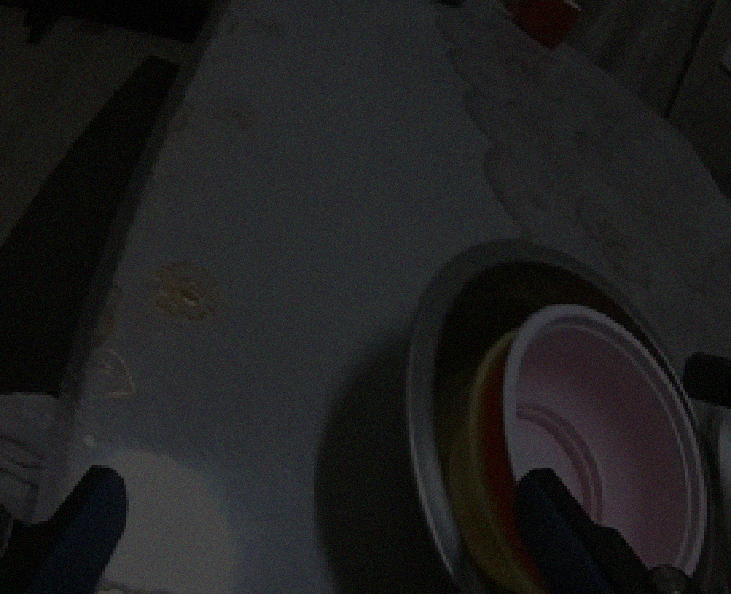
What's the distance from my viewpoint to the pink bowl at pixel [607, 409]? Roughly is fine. 20 cm
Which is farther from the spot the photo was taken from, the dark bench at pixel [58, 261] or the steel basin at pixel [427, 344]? the dark bench
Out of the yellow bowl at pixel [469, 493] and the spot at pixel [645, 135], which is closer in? the yellow bowl at pixel [469, 493]
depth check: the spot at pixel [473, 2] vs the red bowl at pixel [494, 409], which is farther the spot at pixel [473, 2]
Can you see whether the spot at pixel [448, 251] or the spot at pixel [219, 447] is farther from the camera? the spot at pixel [448, 251]
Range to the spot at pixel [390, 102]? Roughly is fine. 34 cm
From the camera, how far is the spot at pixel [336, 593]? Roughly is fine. 14 cm
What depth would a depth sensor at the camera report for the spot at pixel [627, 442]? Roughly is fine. 20 cm
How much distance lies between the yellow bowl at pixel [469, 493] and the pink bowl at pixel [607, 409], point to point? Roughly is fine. 10 cm
